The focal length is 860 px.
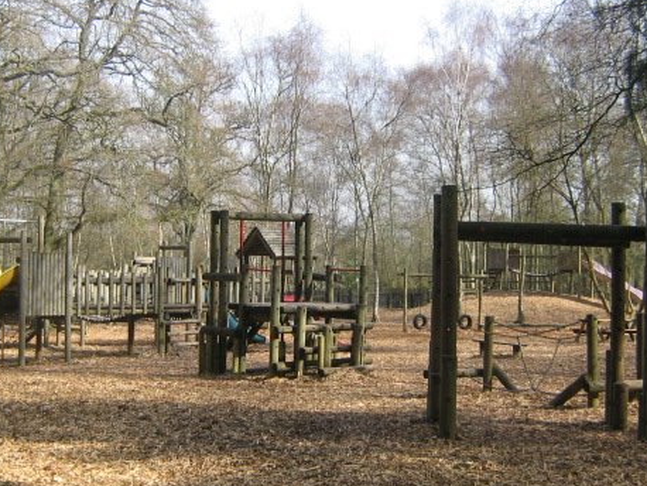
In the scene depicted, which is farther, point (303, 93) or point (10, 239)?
point (303, 93)

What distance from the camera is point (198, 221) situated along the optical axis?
38630mm

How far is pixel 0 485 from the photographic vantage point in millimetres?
6085

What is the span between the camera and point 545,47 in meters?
11.5

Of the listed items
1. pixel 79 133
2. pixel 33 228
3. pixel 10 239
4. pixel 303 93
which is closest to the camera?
pixel 10 239

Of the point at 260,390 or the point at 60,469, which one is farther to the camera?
the point at 260,390

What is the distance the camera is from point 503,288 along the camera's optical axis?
125 ft

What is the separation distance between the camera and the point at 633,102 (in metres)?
10.2

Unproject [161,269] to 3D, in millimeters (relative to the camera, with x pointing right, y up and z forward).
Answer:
(-3244, -524, 17057)

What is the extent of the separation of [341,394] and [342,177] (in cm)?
3720

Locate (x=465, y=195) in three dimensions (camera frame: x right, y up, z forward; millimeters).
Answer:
(6240, 2081, 38172)

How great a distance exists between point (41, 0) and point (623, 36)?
1722cm

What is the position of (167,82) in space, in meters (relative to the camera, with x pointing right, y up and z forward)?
(-5.04, 5.17, 27.52)

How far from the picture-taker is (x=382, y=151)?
41007mm

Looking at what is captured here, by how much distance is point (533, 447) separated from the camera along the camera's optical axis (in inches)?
294

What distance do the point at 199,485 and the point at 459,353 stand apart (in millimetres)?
12928

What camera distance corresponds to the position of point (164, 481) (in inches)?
247

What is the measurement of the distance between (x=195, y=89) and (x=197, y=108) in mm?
1626

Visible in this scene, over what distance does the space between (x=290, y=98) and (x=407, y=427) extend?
34.9 m

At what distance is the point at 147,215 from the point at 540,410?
77.9ft

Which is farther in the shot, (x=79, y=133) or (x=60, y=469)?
(x=79, y=133)

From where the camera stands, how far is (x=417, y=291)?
4709 centimetres

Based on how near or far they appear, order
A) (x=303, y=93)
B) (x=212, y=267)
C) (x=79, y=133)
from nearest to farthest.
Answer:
(x=212, y=267) < (x=79, y=133) < (x=303, y=93)
